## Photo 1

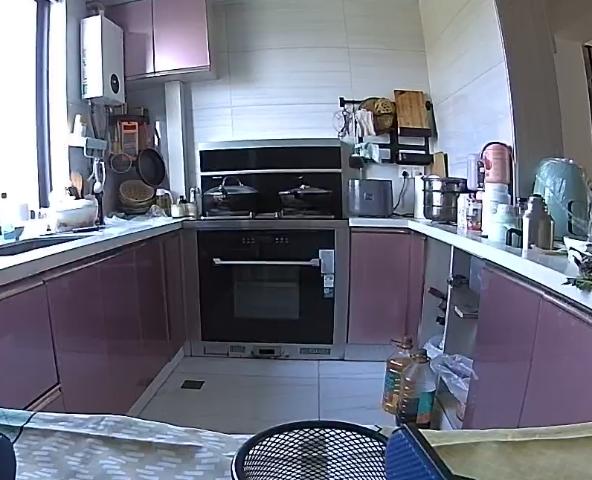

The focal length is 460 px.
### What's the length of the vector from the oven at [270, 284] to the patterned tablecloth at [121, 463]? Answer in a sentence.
The real-world distance between the oven at [270, 284] and the patterned tablecloth at [121, 463] is approximately 2.15 m.

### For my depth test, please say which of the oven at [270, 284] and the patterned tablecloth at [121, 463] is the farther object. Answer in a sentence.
Comparing the oven at [270, 284] with the patterned tablecloth at [121, 463], the object at greater depth is the oven.

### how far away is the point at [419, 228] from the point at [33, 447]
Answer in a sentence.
The vector from the point at [33, 447] to the point at [419, 228] has a length of 2.01 m.

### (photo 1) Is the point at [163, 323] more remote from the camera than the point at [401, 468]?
yes

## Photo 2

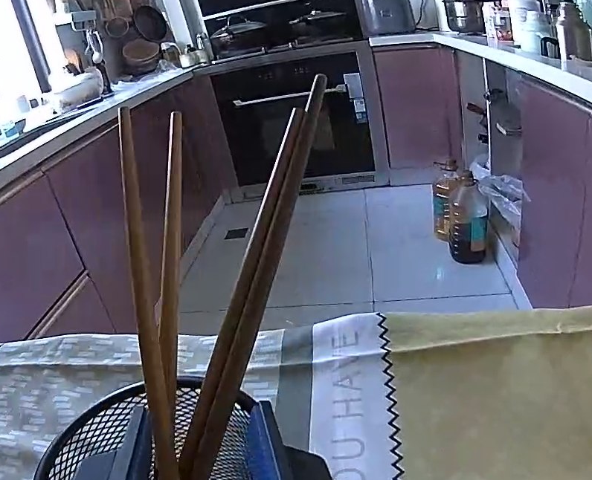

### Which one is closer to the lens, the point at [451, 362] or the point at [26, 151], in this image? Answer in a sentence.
The nearer to the camera, of the point at [451, 362] and the point at [26, 151], is the point at [451, 362].

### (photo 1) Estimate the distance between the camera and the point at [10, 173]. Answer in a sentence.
Measured from the camera, the point at [10, 173] is 1.94 m away.

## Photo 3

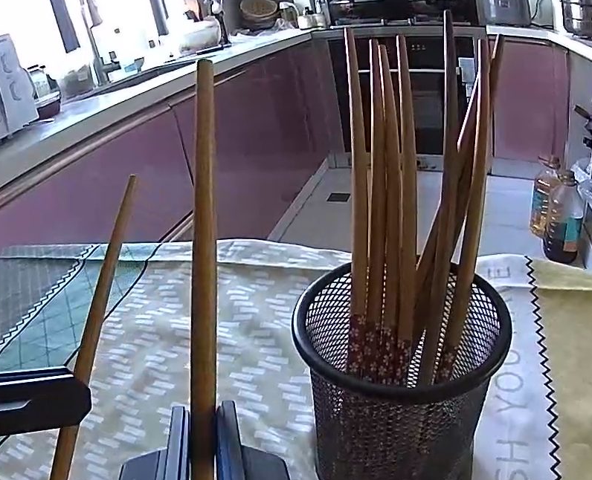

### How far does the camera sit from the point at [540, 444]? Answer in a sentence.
Looking through the camera, the point at [540, 444] is about 0.21 m away.

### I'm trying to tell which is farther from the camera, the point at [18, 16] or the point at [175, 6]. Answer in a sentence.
Looking at the point at [18, 16] and the point at [175, 6], the one further back is the point at [175, 6].

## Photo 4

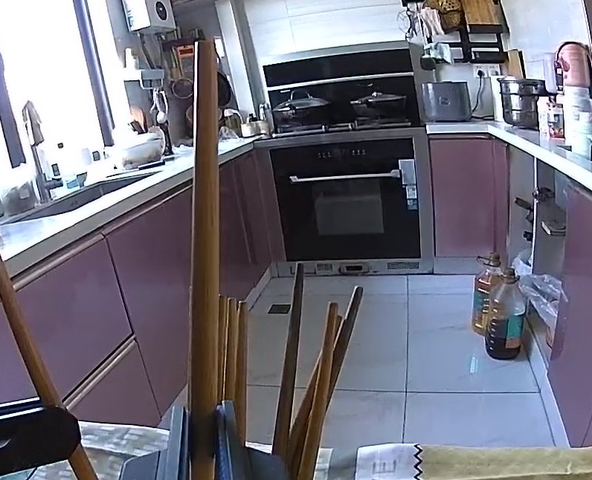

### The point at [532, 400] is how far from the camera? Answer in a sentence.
The point at [532, 400] is at a depth of 1.38 m.

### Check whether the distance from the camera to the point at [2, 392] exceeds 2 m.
no

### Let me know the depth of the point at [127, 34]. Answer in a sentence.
The point at [127, 34] sits 2.24 m from the camera.

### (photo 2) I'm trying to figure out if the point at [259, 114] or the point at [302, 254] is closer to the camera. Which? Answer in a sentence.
Measured from the camera, the closer of the point at [259, 114] and the point at [302, 254] is the point at [302, 254].

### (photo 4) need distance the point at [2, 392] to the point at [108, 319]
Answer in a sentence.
The real-world distance between the point at [2, 392] and the point at [108, 319] is approximately 0.41 m.

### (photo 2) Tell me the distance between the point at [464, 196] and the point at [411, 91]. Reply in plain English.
Straight-line distance, the point at [464, 196] to the point at [411, 91]: 0.78 m.

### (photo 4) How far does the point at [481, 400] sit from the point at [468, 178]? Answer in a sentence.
Measured in 3D, the distance from the point at [468, 178] to the point at [481, 400] is 1.18 m.

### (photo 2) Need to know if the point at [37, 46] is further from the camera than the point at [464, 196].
yes

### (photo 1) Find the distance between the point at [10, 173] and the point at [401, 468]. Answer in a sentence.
As the crow flies, the point at [10, 173] to the point at [401, 468] is 2.36 m.

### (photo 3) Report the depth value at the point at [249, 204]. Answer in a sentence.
Seen from the camera, the point at [249, 204] lies at a depth of 1.63 m.

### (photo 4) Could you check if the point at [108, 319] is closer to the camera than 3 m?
yes

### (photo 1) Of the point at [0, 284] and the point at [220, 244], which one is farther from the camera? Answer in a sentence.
Out of the point at [220, 244] and the point at [0, 284], the one further from the camera is the point at [220, 244].

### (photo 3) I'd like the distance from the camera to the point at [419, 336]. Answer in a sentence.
Looking through the camera, the point at [419, 336] is about 0.20 m away.

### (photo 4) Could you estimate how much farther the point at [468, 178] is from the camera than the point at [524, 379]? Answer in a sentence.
The difference in camera distance, the point at [468, 178] minus the point at [524, 379], is 0.72 m.

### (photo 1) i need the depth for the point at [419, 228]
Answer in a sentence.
From the lens, the point at [419, 228] is about 2.14 m away.

